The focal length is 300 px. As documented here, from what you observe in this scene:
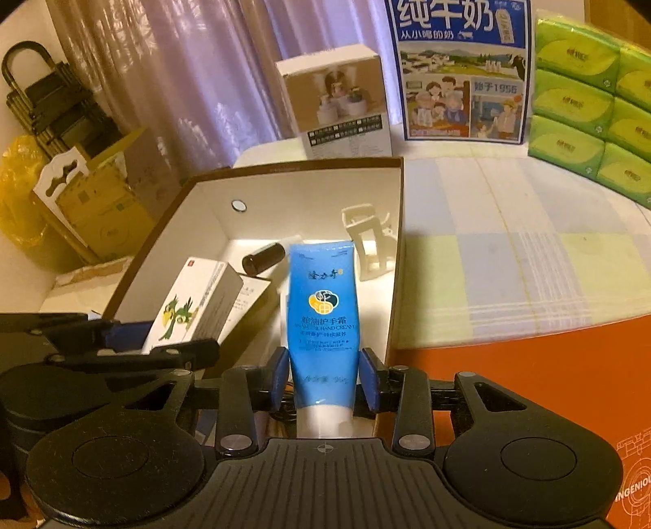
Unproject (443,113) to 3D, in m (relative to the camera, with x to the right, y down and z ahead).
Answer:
(0.196, -0.280, 0.428)

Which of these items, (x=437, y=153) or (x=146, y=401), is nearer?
(x=146, y=401)

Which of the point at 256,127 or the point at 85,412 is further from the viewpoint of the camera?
the point at 256,127

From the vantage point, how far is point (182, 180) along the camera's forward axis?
159.4 centimetres

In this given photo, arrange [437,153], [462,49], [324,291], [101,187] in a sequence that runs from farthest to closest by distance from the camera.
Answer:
1. [101,187]
2. [437,153]
3. [462,49]
4. [324,291]

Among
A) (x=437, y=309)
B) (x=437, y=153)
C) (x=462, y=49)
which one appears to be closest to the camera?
(x=437, y=309)

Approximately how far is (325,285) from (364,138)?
32.5 cm

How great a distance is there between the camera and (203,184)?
334mm

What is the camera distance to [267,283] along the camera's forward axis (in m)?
0.31

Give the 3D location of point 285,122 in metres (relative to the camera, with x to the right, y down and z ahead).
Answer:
(-0.187, -0.725, 1.253)

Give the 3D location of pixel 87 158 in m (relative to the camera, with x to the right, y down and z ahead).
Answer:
(-1.078, -0.553, 0.972)

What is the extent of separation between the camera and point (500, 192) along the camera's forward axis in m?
0.37

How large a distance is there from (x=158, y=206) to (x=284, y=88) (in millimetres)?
808

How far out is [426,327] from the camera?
28.4 cm

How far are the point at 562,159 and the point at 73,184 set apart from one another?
1.46 meters

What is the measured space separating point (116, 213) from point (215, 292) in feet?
3.18

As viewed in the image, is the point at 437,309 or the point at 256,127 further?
the point at 256,127

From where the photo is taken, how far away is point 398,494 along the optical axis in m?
0.04

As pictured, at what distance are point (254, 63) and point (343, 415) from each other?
1.41m

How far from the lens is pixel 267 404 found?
92 millimetres

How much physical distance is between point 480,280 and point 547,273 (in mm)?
89

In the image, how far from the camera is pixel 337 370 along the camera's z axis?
0.453 ft

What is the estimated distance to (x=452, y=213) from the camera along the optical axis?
36.5 cm
